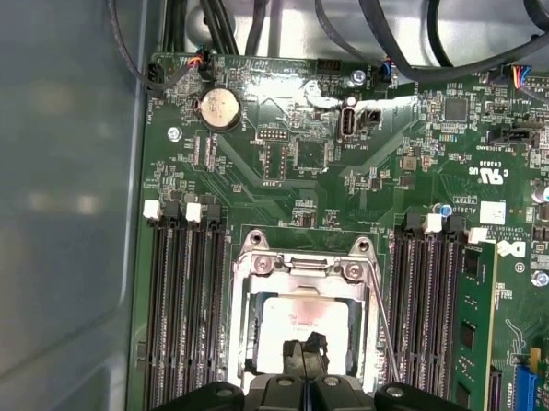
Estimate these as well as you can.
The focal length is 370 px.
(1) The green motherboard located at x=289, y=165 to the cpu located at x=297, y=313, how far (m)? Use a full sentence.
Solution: From the green motherboard located at x=289, y=165 to the cpu located at x=297, y=313 it is 0.077 meters.
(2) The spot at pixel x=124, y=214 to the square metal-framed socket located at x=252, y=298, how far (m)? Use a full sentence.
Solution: From the spot at pixel x=124, y=214 to the square metal-framed socket located at x=252, y=298 it is 0.078 meters.
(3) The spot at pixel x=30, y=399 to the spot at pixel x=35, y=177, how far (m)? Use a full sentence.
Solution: From the spot at pixel x=30, y=399 to the spot at pixel x=35, y=177 it is 0.075 meters.
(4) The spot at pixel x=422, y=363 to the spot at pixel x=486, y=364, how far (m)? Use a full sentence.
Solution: From the spot at pixel x=422, y=363 to the spot at pixel x=486, y=364 it is 0.036 meters.
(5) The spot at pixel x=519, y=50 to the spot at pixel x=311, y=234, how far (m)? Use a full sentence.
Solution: From the spot at pixel x=519, y=50 to the spot at pixel x=311, y=234 it is 0.138 meters.
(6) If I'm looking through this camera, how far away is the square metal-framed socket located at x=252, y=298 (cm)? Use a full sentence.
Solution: In this image, the depth of the square metal-framed socket located at x=252, y=298 is roughly 18.9 centimeters.
